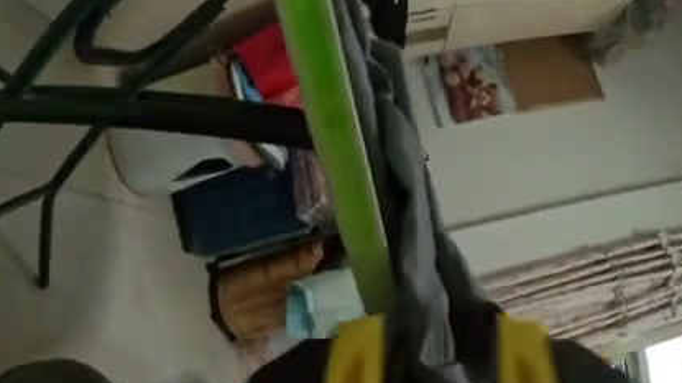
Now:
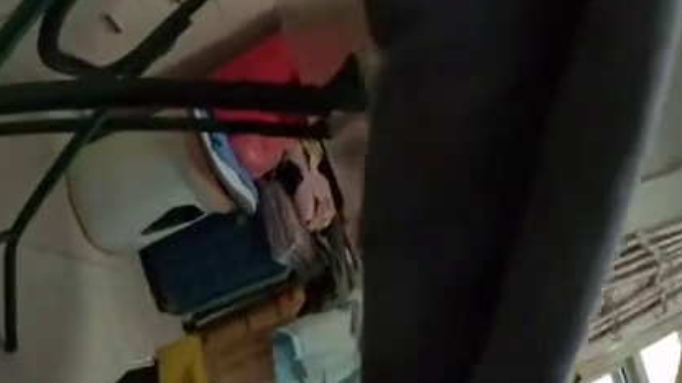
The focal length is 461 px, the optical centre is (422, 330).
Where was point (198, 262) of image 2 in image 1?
[226, 210]
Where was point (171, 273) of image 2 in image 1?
[200, 218]
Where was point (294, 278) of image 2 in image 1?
[316, 234]
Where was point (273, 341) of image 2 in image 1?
[288, 292]
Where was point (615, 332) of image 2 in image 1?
[621, 327]
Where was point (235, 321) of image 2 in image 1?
[255, 268]
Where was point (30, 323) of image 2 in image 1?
[62, 260]
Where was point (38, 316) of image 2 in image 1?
[68, 254]
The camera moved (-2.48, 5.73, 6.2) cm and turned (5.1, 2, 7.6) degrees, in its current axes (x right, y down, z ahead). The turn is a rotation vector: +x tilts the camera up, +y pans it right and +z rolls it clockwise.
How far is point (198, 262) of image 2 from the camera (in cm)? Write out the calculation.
Match in image 1: (226, 210)
Lens distortion: too large to triangulate
Estimated depth ≈ 191.1 cm
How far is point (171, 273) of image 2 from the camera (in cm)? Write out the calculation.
Match in image 1: (200, 218)
Lens distortion: too large to triangulate
Estimated depth ≈ 189.2 cm
